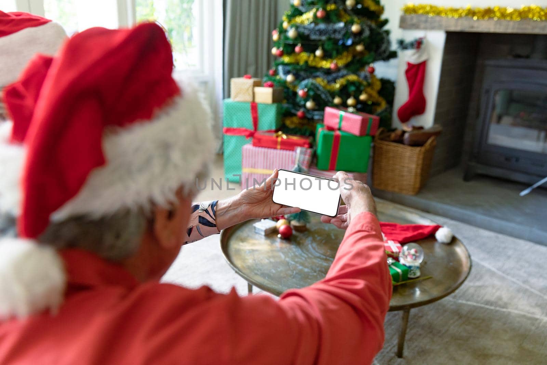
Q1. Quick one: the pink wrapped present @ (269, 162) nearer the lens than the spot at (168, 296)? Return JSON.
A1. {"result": false}

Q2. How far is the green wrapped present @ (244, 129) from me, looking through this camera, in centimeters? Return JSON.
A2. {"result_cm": 312}

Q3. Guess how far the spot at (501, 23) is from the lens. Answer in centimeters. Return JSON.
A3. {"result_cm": 283}

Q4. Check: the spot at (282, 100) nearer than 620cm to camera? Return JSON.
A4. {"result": true}

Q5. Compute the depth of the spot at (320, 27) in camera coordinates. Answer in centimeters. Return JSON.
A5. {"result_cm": 304}

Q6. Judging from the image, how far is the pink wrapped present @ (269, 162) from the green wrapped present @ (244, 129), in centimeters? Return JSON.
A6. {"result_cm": 22}

